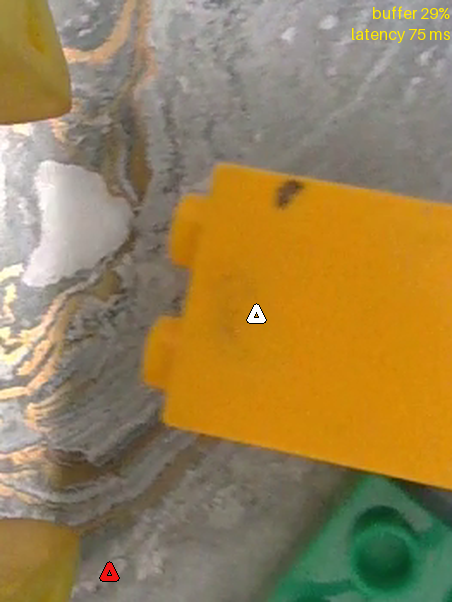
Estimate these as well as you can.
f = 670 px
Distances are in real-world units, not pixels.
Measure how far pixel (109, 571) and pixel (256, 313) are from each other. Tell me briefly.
Somewhere around 59 millimeters.
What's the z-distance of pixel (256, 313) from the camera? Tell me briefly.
About 78 millimeters.
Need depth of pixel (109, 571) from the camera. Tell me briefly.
The camera is 111 millimeters from pixel (109, 571).
